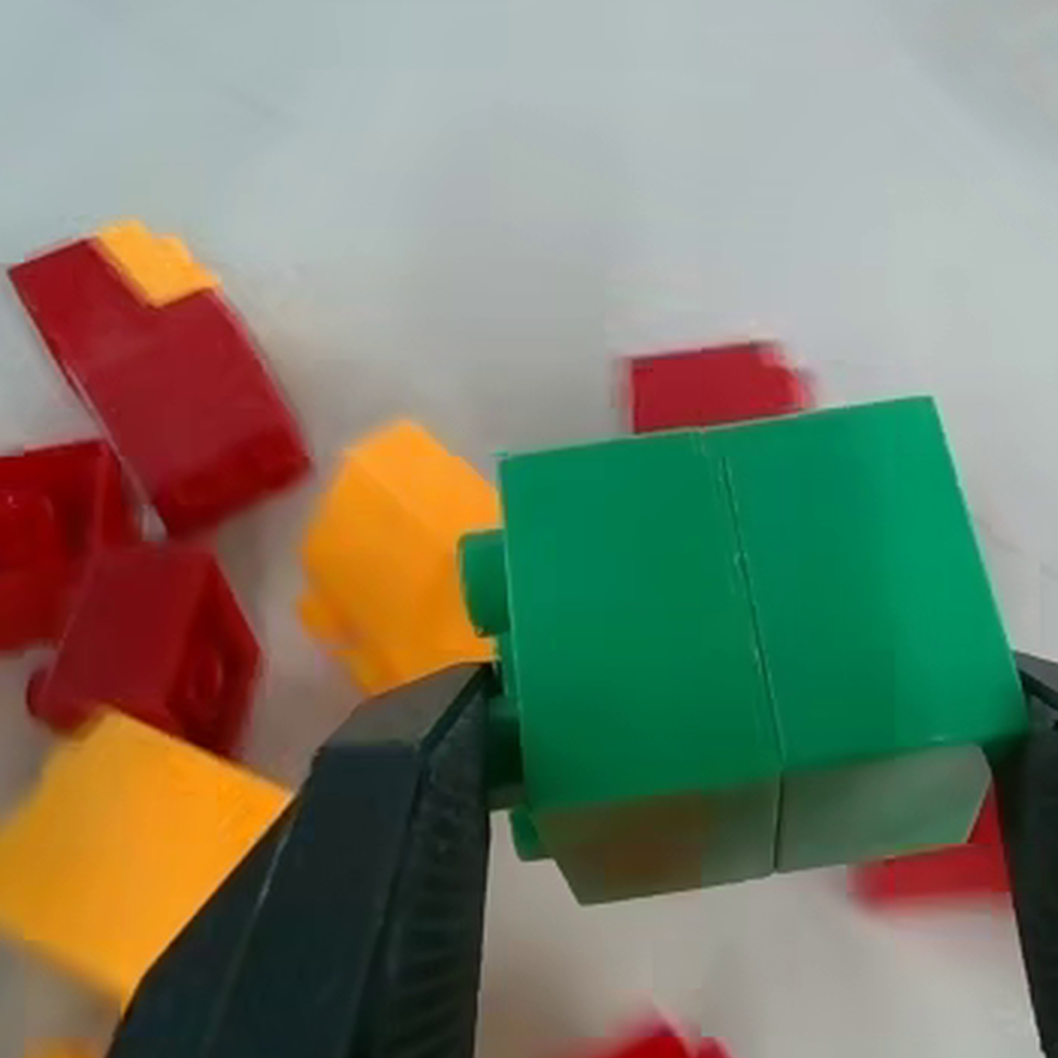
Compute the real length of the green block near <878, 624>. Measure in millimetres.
40
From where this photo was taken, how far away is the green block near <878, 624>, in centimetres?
9.5
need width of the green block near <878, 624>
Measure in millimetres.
19
